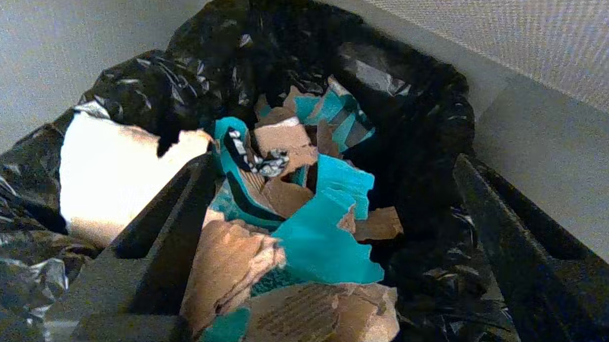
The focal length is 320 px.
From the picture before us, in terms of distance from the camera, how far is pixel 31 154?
18.5cm

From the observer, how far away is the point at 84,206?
0.186 m

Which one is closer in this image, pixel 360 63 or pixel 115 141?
pixel 115 141

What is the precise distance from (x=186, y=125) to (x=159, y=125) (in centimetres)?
2.7

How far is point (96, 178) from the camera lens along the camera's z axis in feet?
0.625

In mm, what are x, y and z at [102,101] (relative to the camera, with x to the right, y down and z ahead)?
(-128, -44, 205)

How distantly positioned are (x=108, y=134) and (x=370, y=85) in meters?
0.294

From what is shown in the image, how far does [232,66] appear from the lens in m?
0.302

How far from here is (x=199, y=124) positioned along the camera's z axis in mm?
270

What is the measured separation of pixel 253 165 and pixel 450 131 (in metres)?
0.200

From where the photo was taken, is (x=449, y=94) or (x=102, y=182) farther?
(x=449, y=94)

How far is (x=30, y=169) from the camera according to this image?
0.183 metres

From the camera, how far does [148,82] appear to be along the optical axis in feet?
0.759

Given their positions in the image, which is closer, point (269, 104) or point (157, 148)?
point (157, 148)

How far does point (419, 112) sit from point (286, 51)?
0.562 feet

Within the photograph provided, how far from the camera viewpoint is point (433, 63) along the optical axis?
0.371 meters

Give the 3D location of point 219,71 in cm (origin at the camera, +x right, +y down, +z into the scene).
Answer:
(-7.3, -8.6, 27.8)
